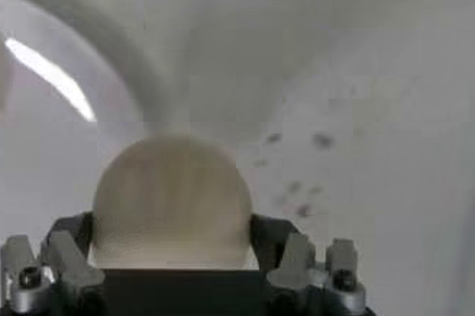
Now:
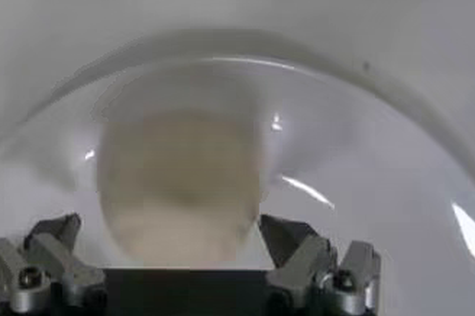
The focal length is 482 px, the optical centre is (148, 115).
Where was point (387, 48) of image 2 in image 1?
[133, 31]
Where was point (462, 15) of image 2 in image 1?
[198, 25]
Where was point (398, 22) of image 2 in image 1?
[149, 15]
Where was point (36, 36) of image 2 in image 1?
out of view
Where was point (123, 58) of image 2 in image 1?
out of view
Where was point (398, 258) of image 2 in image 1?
[82, 185]
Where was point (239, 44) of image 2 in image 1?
out of view
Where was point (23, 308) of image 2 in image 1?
on the gripper
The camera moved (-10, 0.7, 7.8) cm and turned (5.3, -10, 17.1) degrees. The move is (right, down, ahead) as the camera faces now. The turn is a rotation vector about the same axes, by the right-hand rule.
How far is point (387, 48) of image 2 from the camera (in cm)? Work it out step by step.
Same point in image 1: (133, 31)
Lens distortion: small
Corrected for the turn = (133, 31) rotated by (-5.3, 10, -17.1) degrees = (199, 71)
Disparity in x = 199 - 387 = -188 px
Pixels from centre = 199 - 148 = 51 px
Depth = (focal length · move right - pixels from centre · move ahead) / disparity = (482 · (-10) - 51 · 7.8) / (-188) = (-4820 - 397.8) / (-188) = -5217.8 / (-188) = 27.8 cm
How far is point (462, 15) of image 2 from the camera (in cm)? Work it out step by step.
Same point in image 1: (198, 25)
Lens distortion: small
Corrected for the turn = (198, 25) rotated by (-5.3, 10, -17.1) degrees = (260, 45)
Disparity in x = 260 - 462 = -202 px
Pixels from centre = 260 - 148 = 112 px
Depth = (focal length · move right - pixels from centre · move ahead) / disparity = (482 · (-10) - 112 · 7.8) / (-202) = (-4820 - 873.6) / (-202) = -5693.6 / (-202) = 28.2 cm
